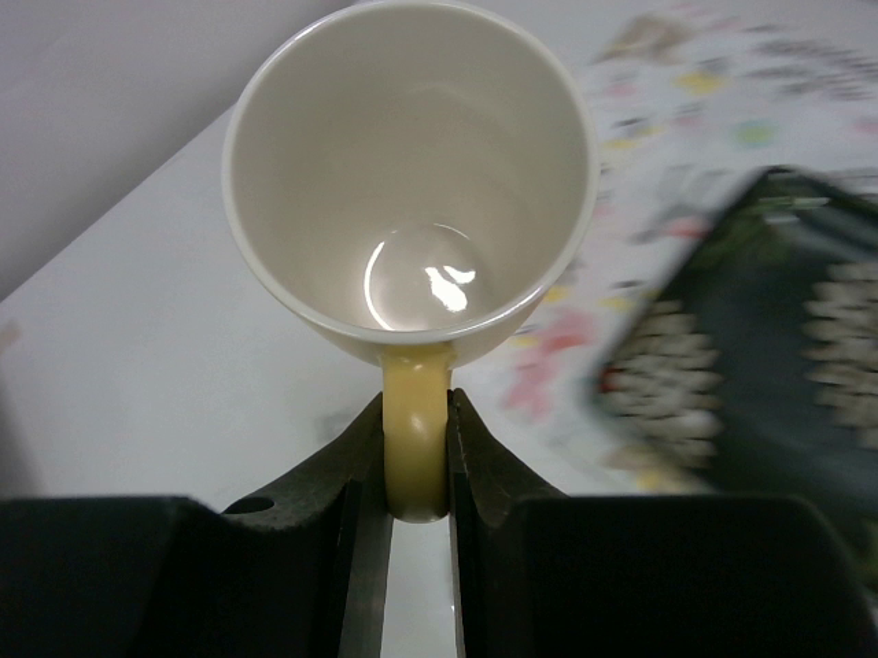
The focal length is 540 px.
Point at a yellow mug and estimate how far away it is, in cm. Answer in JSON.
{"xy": [412, 178], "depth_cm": 16.9}
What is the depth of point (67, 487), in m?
0.405
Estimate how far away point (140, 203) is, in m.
0.524
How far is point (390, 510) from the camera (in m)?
0.113
